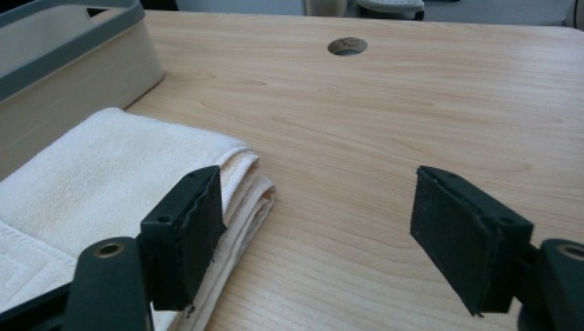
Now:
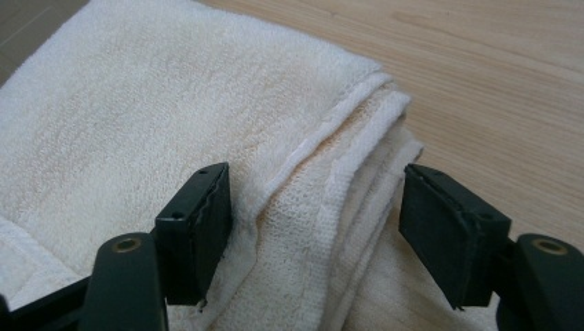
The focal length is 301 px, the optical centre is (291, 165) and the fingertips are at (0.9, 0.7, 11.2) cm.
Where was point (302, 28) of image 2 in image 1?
[216, 127]
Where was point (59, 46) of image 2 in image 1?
[70, 140]
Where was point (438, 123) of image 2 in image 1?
[291, 174]
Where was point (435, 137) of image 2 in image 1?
[290, 182]
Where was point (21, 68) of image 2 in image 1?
[43, 152]
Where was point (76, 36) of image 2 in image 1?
[80, 135]
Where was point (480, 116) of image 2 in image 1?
[312, 169]
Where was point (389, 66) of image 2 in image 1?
[267, 146]
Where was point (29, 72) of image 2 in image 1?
[49, 154]
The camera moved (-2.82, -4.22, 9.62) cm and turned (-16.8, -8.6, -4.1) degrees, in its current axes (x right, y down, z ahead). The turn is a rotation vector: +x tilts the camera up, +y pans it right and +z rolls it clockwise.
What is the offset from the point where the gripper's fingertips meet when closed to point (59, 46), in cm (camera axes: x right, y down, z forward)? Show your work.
In image 1: (70, 140)
Lens distortion: small
Corrected for the turn = (70, 140) rotated by (16.8, 8.6, 4.1) degrees = (125, 39)
Shift in x = 125 - 59 = 66 px
Pixels from centre = 125 - 291 = -166 px
Depth = (focal length * move right - pixels from centre * move ahead) / shift = (301 * (-2.82) - (-166) * 9.62) / 66 = (-848.82 - (-1596.92)) / 66 = 748.1 / 66 = 11.3 cm
Right of the camera = (x - centre x) * depth / focal length = (59 - 291) * 11.3 / 301 = -8.7 cm
Down from the camera = (y - centre y) * depth / focal length = (46 - 165) * 11.3 / 301 = -4.5 cm
From the fingertips = (right, down, depth) - fingertips = (-8.7, -4.5, 11.3) - (0.9, 0.7, 11.2) = (-9.6, -5.2, 0.1) cm
Is that point where the fingertips would close? no
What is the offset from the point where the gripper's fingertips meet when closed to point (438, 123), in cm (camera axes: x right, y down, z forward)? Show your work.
In image 1: (291, 174)
Lens distortion: small
Corrected for the turn = (291, 174) rotated by (16.8, 8.6, 4.1) degrees = (340, 85)
Shift in x = 340 - 438 = -98 px
Pixels from centre = 340 - 291 = 49 px
Depth = (focal length * move right - pixels from centre * move ahead) / shift = (301 * (-2.82) - 49 * 9.62) / (-98) = (-848.82 - 471.38) / (-98) = -1320.2 / (-98) = 13.5 cm
Right of the camera = (x - centre x) * depth / focal length = (438 - 291) * 13.5 / 301 = 6.6 cm
Down from the camera = (y - centre y) * depth / focal length = (123 - 165) * 13.5 / 301 = -1.9 cm
From the fingertips = (right, down, depth) - fingertips = (6.6, -1.9, 13.5) - (0.9, 0.7, 11.2) = (5.7, -2.6, 2.3) cm
Is that point where the fingertips would close? no
